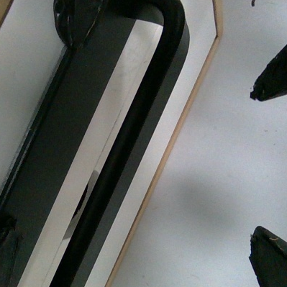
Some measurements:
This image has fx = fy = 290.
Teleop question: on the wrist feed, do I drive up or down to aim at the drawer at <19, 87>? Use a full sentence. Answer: In the wrist camera frame, the gripper points at the drawer at <19, 87> by going up.
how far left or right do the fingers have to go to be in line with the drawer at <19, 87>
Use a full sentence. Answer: The lateral move that lines the hand up with the drawer at <19, 87> is 0.034 metres left.
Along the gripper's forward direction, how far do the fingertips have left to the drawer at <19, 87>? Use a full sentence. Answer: Only counting the approach direction, the drawer at <19, 87> is forward of the fingertip plane by 0.008 metres.
